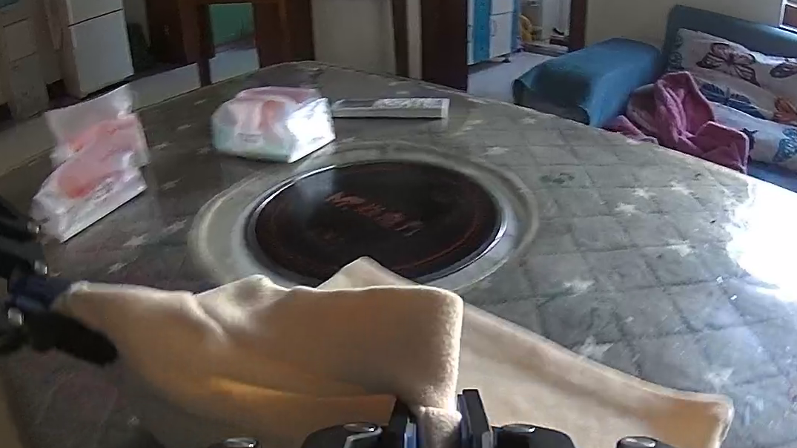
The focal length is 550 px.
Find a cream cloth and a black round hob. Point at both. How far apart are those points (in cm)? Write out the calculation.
Cream cloth: pixel (252, 357), depth ≈ 16.6 cm
Black round hob: pixel (421, 219), depth ≈ 49.9 cm
Difference across the image ≈ 8.7 cm
Depth difference = 49.9 - 16.6 = 33.3 cm
Total distance = √(difference across the image² + depth difference²) = √(8.7² + 33.3²) = 34.4 cm
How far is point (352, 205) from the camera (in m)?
0.523
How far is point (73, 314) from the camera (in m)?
0.199
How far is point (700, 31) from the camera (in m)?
1.640
